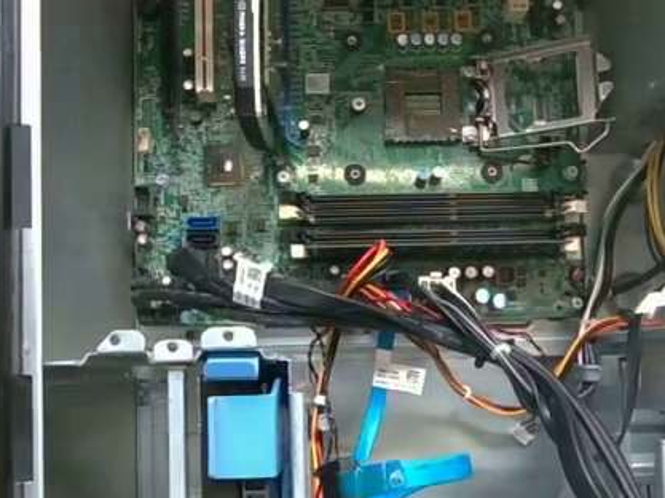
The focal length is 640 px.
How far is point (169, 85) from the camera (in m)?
0.339
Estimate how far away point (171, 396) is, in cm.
20.3
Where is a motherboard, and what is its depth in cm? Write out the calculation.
Position in the image: (337, 99)
Opposite edges: (135, 129), (582, 136)
Span in pixels = sqrt((582 - 135)**2 + (136 - 129)**2) = 447 px
True span ~ 23.8 cm
Distance from the camera = focal length * true span / span in pixels = 640 * 23.8 / 447 = 34.1 cm
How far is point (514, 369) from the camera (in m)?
0.273
